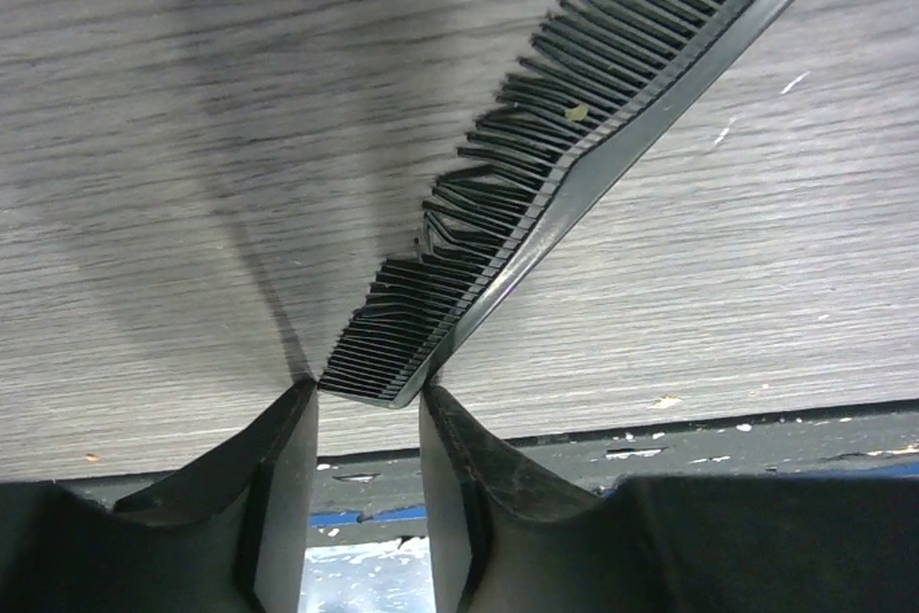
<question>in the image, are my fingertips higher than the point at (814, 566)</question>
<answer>Yes.</answer>
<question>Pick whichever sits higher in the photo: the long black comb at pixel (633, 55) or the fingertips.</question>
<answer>The long black comb at pixel (633, 55) is higher in the photo.</answer>
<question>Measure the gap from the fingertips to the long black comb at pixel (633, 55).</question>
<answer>0.099 m from the fingertips.</answer>
